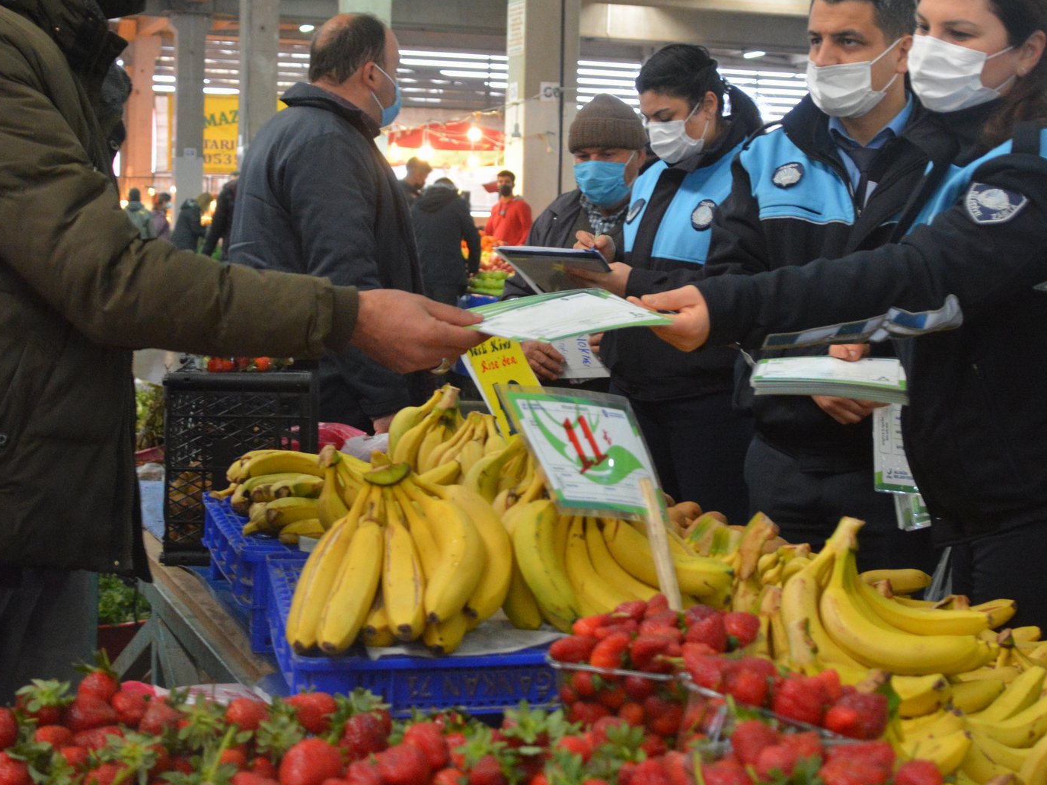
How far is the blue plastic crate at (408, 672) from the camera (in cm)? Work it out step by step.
Endpoints: (268, 616), (555, 699)
True size ≈ 38.8 cm
Size in the image = sqrt((555 - 268)^2 + (699 - 616)^2) = 299 px
Focal length ≈ 1410 px
Depth = focal length * true size / size in the image = 1410 * 38.8 / 299 = 183.0 cm
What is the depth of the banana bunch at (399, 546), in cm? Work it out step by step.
Endpoints: (303, 565), (513, 565)
True size ≈ 27.9 cm
Size in the image = 513 - 303 = 210 px
Depth = focal length * true size / size in the image = 1410 * 27.9 / 210 = 187.3 cm
